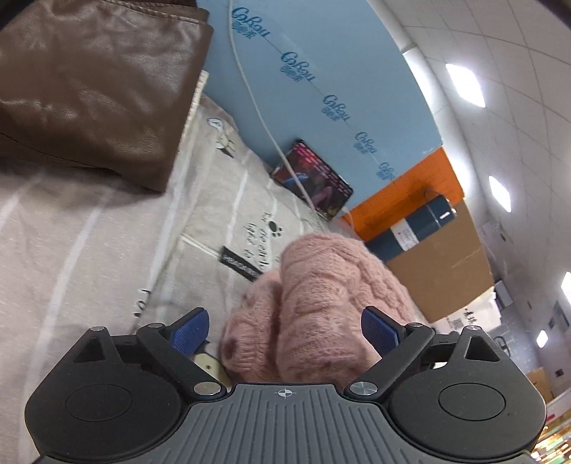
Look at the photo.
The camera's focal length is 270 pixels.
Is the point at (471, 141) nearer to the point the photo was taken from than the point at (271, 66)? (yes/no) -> no
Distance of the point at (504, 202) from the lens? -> The point at (504, 202) has a depth from the camera of 3.643 m.
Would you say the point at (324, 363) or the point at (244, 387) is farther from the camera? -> Seen from the camera, of the point at (324, 363) and the point at (244, 387) the further one is the point at (324, 363).
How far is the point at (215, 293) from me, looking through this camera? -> The point at (215, 293) lies at roughly 0.168 m from the camera.
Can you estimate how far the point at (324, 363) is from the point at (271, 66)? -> Measured in 3D, the distance from the point at (271, 66) to the point at (324, 363) is 0.315 m.
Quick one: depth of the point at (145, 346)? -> The depth at the point at (145, 346) is 0.076 m.
